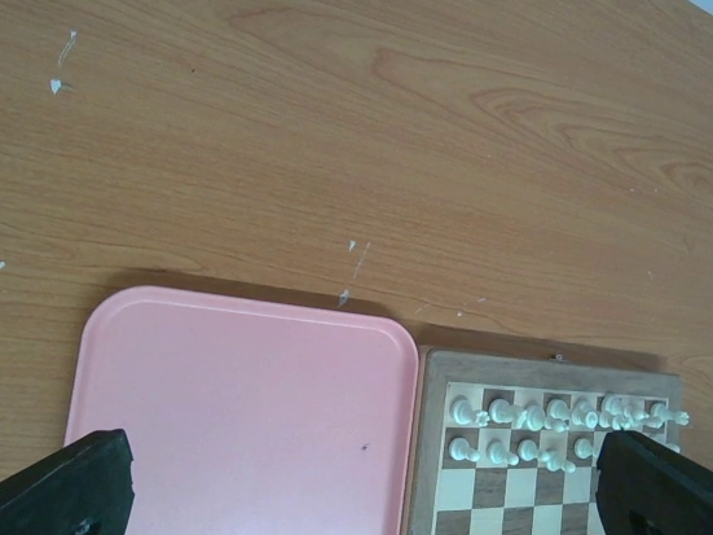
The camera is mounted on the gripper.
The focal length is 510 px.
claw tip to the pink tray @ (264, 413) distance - 0.251 m
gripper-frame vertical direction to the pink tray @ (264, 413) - down
